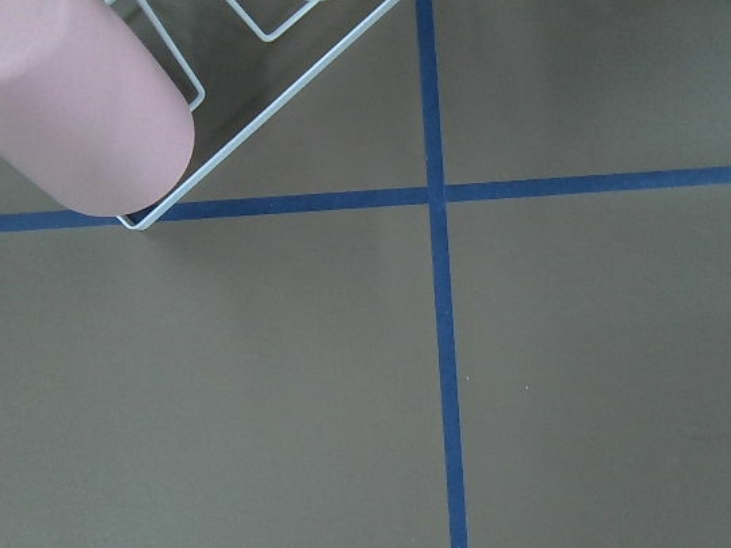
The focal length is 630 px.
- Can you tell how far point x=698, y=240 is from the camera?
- 36.3 centimetres, roughly.
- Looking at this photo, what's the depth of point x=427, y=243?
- Approximately 36.1 centimetres.
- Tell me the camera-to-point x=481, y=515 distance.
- Approximately 36.6 centimetres.
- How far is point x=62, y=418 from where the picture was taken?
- It's roughly 36.0 centimetres from the lens.
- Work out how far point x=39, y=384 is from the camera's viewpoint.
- About 35.9 centimetres.
